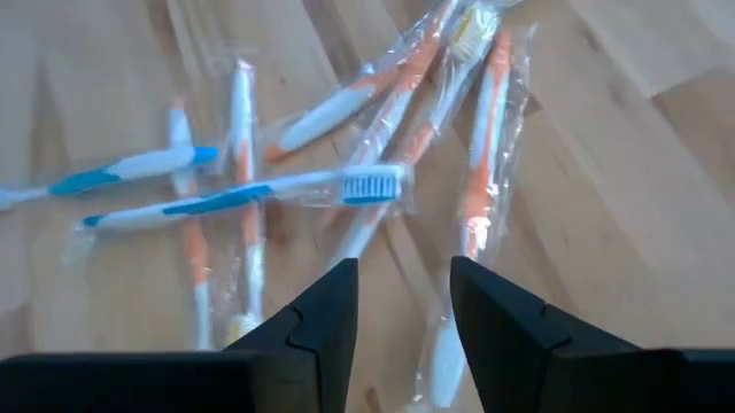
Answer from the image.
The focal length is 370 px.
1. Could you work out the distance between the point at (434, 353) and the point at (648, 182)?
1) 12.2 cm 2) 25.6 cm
1
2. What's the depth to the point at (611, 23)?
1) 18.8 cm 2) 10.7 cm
1
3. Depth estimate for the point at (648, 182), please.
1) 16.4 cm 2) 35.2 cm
1
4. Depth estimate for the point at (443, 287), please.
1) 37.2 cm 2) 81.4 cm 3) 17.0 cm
3
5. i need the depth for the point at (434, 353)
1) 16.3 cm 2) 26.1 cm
1
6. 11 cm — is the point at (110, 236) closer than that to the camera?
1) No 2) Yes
1
